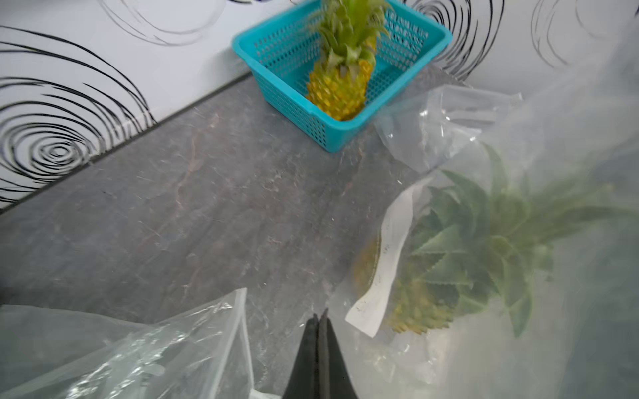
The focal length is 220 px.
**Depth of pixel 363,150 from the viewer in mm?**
431 millimetres from the camera.

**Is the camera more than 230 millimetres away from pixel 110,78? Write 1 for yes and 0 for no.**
1

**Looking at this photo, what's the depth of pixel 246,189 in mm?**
Estimated at 375 millimetres.

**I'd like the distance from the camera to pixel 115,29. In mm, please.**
It's about 323 millimetres away.

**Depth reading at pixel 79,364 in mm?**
I'd say 194 millimetres.

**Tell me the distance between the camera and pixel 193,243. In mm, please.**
About 330 millimetres from the camera.

